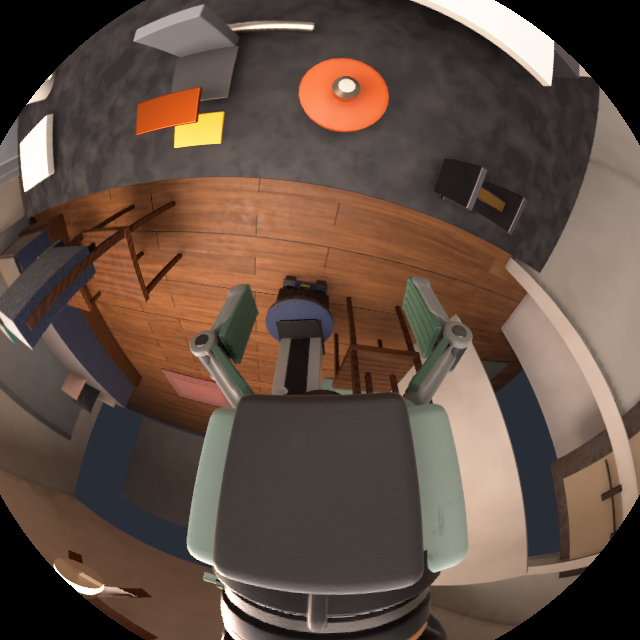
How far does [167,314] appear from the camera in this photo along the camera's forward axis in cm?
166.7

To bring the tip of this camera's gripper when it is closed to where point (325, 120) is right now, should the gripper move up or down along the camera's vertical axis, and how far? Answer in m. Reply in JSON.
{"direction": "up", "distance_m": 0.198}

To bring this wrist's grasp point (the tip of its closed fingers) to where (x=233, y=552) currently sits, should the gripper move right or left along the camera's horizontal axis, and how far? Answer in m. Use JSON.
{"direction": "left", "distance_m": 0.018}

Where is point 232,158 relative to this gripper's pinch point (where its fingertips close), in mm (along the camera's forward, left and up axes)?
(105, 132, 217)

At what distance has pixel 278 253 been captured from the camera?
128.8 centimetres

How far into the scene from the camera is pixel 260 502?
2.3 centimetres

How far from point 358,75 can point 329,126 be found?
0.245 ft

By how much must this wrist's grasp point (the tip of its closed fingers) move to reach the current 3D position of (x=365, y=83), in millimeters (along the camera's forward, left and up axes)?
(-4, -43, 234)

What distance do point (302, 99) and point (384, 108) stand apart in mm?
89

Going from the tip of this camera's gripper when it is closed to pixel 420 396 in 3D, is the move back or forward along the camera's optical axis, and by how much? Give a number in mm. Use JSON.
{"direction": "back", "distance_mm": 61}

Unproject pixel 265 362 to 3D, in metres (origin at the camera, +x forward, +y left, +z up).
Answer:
(2.084, 0.535, -0.417)

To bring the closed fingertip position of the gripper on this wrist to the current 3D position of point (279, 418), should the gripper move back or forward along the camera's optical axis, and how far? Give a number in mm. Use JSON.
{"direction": "back", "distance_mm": 102}

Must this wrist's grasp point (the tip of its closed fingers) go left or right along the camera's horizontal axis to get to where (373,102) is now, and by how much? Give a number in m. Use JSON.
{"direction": "right", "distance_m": 0.052}

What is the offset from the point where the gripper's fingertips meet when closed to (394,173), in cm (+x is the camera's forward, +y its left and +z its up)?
(11.9, -10.1, 19.4)

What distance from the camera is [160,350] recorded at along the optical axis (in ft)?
6.785

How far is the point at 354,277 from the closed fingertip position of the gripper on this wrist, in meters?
1.307

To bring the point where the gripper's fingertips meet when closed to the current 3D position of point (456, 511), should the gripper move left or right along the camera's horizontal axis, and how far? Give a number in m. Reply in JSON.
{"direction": "right", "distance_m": 0.026}

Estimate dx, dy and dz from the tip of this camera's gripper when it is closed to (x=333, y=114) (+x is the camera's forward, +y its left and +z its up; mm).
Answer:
(26, -9, 203)

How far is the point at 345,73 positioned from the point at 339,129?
0.073 m

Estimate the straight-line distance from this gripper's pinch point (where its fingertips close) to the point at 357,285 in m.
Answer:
1.345
